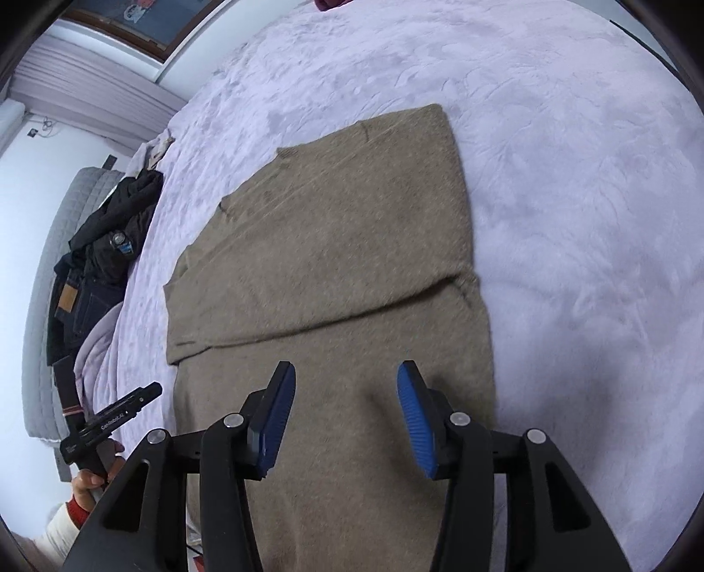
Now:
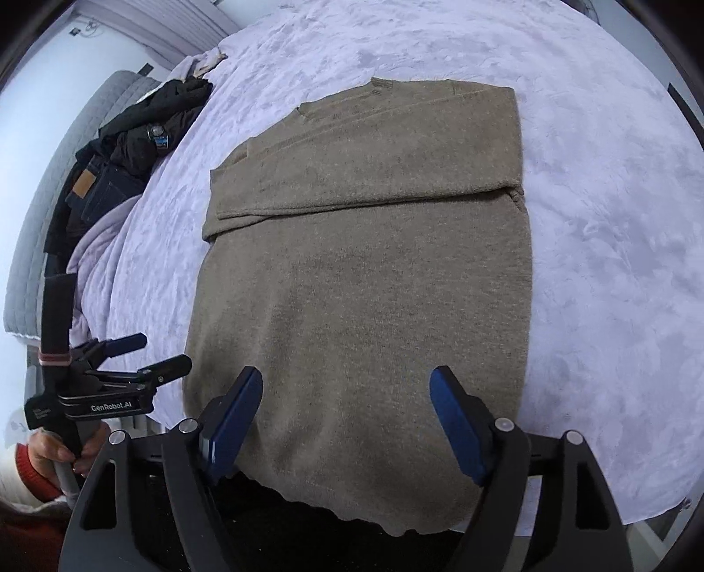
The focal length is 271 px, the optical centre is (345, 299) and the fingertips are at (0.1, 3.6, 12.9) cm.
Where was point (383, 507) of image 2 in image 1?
out of view
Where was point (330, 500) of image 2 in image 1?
out of view
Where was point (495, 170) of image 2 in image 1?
[428, 253]
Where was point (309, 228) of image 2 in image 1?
[241, 364]
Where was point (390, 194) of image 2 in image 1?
[301, 322]
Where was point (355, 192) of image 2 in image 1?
[269, 322]
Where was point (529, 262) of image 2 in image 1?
[487, 394]
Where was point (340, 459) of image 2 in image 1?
out of view
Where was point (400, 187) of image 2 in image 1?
[311, 311]
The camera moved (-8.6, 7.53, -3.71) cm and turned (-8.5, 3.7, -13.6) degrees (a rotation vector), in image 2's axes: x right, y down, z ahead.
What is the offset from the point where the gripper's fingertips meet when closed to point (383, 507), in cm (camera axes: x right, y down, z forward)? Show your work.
Same point in image 1: out of view, so can't triangulate
Depth by eye: about 17.9 cm
Right of the camera: about 3.2 cm
Down from the camera: about 17.7 cm
Offset = (right, down, depth) - fingertips = (3.2, 17.7, 17.9) - (0.1, 3.6, 12.9) = (3.1, 14.1, 5.0) cm
Between the fingers? no
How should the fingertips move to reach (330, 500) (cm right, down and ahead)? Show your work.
Same point in image 1: out of view, so can't triangulate
Depth by eye: about 20.0 cm
Right of the camera: about -1.4 cm
Down from the camera: about 18.7 cm
Offset = (right, down, depth) - fingertips = (-1.4, 18.7, 20.0) - (0.1, 3.6, 12.9) = (-1.5, 15.1, 7.1) cm
Between the fingers? no
